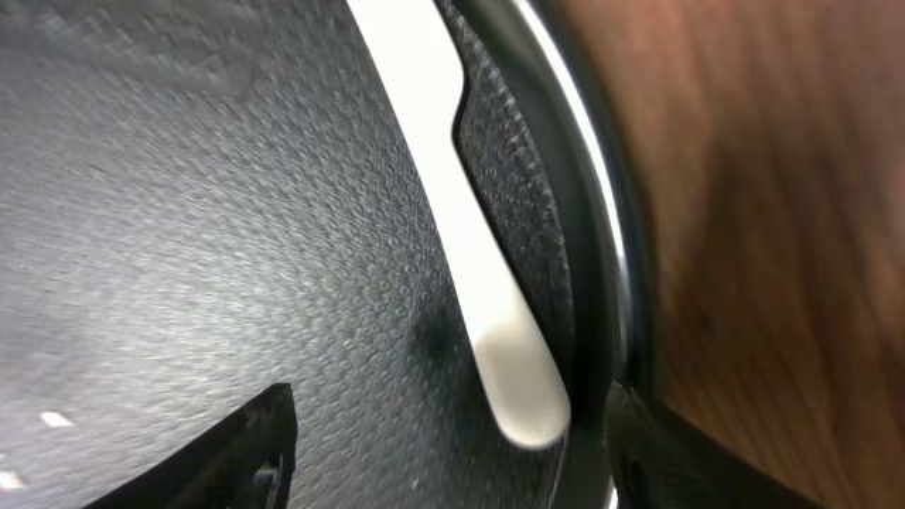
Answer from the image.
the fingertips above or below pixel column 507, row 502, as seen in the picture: above
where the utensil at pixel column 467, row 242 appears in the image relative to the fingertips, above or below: above
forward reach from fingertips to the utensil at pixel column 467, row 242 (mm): 52
